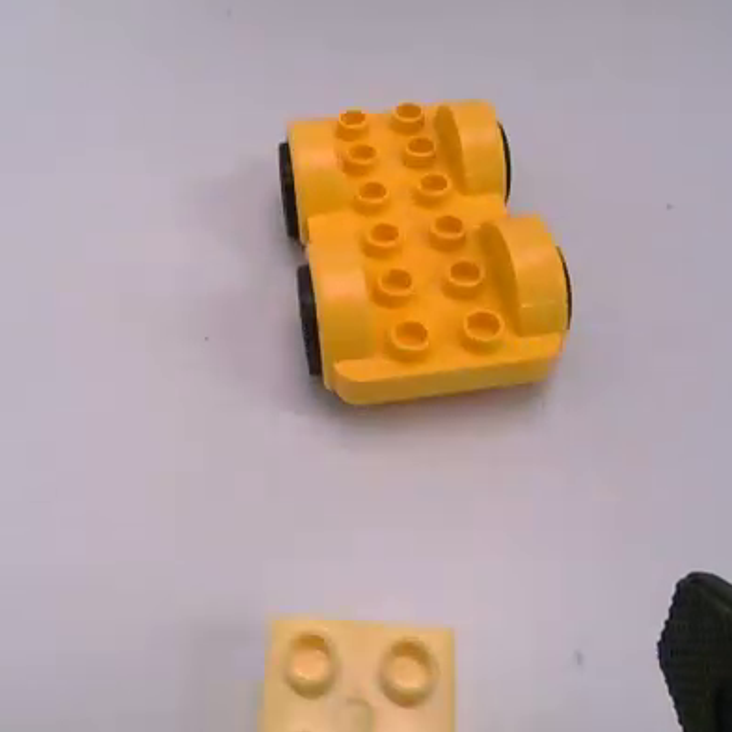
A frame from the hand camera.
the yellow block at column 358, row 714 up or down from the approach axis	down
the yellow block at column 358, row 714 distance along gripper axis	0.01 meters
